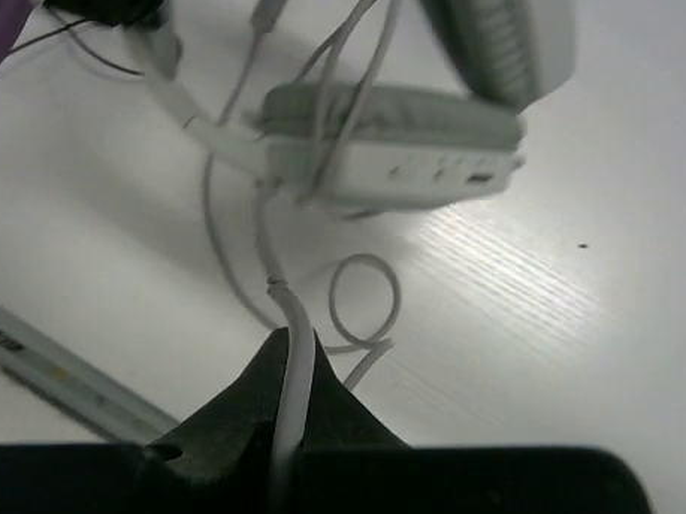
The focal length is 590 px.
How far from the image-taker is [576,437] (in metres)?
0.40

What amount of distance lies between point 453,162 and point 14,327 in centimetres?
30.4

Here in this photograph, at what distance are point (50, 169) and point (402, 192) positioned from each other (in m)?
0.27

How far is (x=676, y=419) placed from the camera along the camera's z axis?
0.41 meters

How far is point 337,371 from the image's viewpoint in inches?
15.49

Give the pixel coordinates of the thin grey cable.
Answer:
(295, 326)

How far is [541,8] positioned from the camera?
265mm

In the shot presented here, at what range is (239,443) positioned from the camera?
7.8cm

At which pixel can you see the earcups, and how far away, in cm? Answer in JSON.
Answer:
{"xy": [401, 148], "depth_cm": 25.5}

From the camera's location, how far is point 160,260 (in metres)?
0.39

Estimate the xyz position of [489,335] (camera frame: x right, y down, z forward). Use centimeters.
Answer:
(9.9, 5.3, 40.6)

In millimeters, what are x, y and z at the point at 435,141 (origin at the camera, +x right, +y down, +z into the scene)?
(40, -50, 258)

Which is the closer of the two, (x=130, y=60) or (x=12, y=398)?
(x=12, y=398)

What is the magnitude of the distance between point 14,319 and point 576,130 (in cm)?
41.2

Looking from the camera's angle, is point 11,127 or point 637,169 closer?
point 11,127

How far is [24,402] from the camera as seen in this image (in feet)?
1.22

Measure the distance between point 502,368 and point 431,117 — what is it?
211 millimetres

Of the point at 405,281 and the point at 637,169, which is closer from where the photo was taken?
the point at 405,281

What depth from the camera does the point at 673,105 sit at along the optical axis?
1.454 ft
